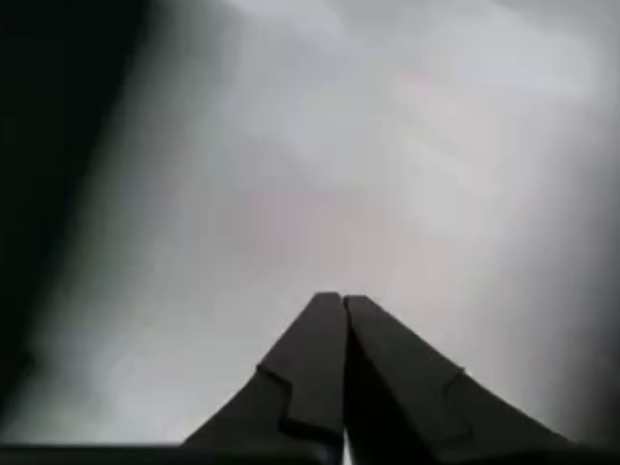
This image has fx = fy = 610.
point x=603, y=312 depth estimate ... 19.9 centimetres
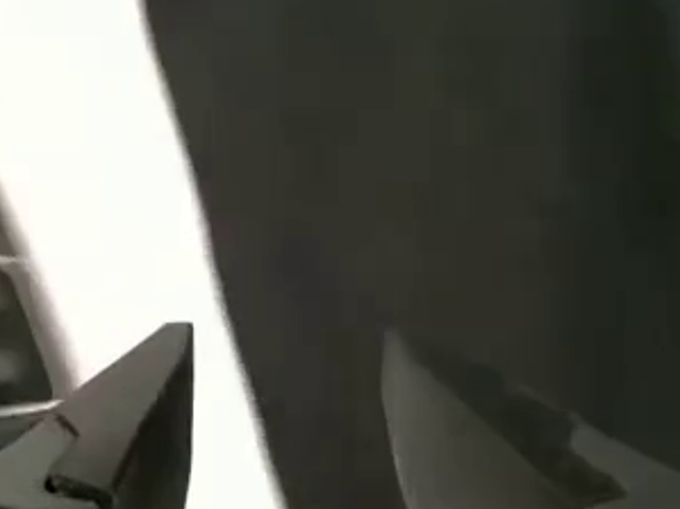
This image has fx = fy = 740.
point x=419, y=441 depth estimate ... 9.2 centimetres
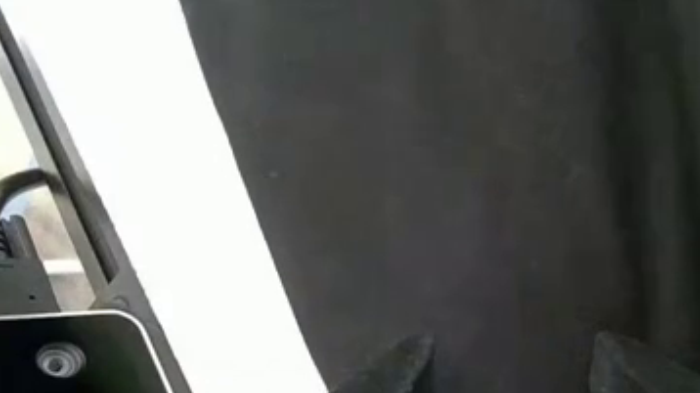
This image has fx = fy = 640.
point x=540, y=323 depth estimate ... 11.7 centimetres
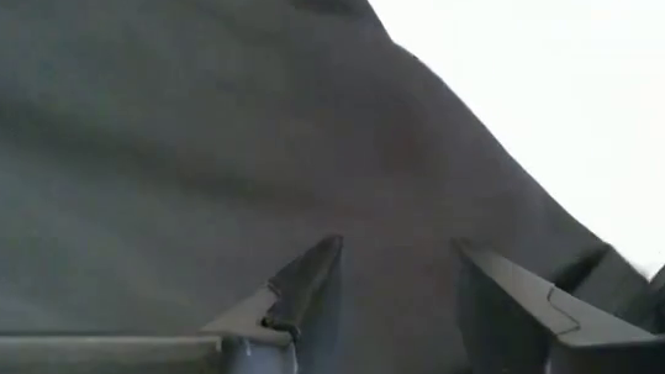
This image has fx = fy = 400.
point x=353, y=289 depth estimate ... 17.6 centimetres
